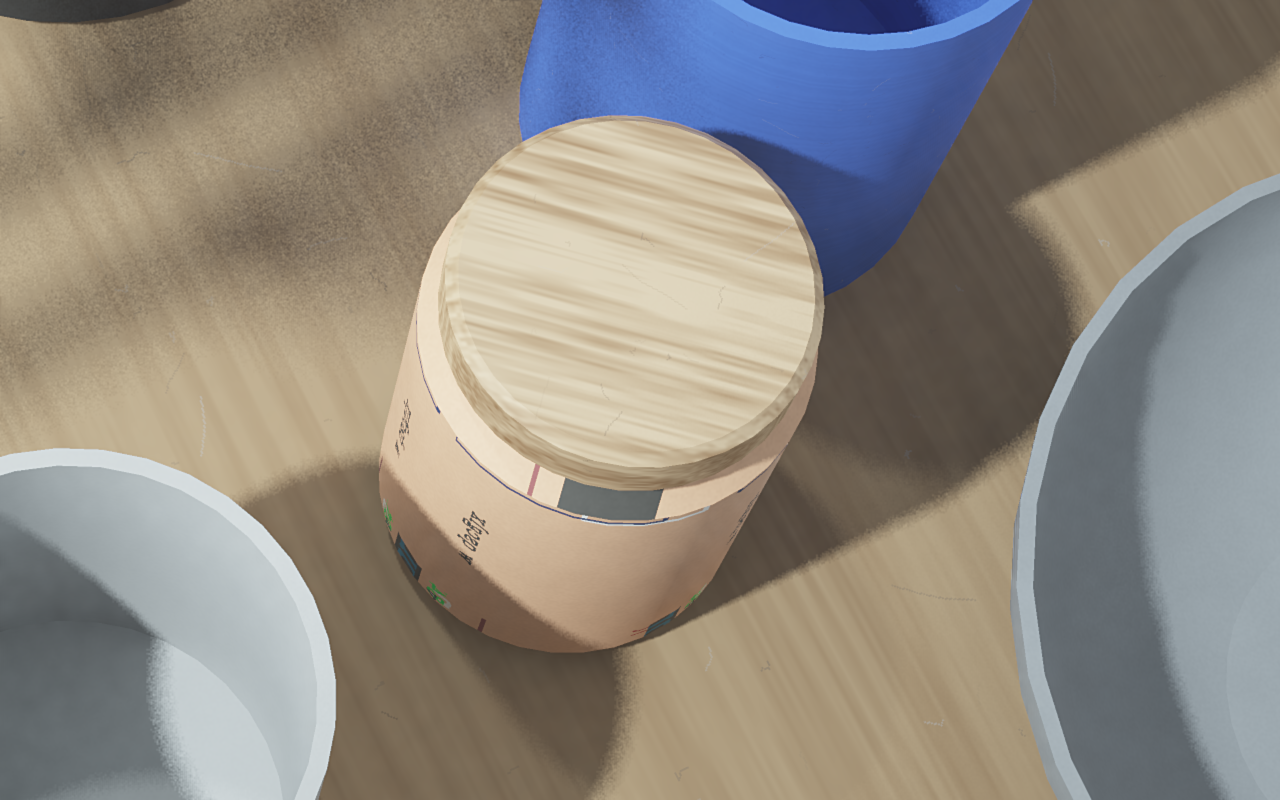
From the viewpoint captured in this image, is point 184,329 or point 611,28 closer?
point 611,28

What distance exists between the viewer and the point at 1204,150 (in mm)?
696

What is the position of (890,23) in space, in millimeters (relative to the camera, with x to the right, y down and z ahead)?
(52, -77, 686)

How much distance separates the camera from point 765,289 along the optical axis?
21.91 inches

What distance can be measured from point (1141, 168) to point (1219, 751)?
0.415 ft

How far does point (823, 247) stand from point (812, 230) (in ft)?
0.04

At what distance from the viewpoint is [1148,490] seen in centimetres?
64.9

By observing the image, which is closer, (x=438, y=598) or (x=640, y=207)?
(x=640, y=207)

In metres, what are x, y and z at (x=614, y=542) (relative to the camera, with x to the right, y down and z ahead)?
(-0.004, 0.024, 0.569)

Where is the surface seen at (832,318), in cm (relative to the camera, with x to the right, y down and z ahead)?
(3.9, -1.6, 66.7)

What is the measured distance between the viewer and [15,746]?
1.983 feet

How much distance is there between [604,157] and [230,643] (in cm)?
11.2

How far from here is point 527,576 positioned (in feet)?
1.94

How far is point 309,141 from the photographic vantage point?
0.66 meters

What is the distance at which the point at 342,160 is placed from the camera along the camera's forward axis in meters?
0.66

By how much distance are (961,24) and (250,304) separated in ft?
0.53

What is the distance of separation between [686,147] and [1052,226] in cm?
14.2

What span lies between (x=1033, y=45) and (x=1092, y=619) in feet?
0.44

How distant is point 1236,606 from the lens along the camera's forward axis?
654 millimetres

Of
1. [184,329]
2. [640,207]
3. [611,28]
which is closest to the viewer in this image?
[640,207]

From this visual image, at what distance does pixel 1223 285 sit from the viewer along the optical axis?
0.65m

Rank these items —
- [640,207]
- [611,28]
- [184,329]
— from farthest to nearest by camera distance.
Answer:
[184,329] > [611,28] > [640,207]
